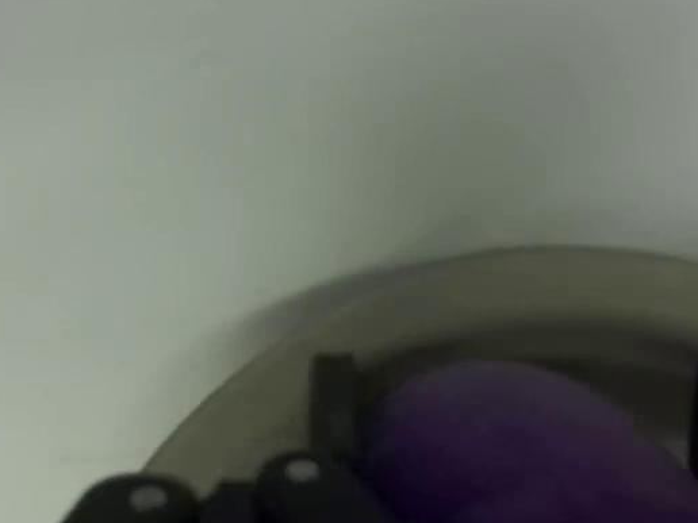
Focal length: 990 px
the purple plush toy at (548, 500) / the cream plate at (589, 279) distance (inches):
2.2
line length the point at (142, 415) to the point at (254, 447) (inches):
1.4
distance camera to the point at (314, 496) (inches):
4.7
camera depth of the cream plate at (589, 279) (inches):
6.9
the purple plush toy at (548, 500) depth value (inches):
5.1
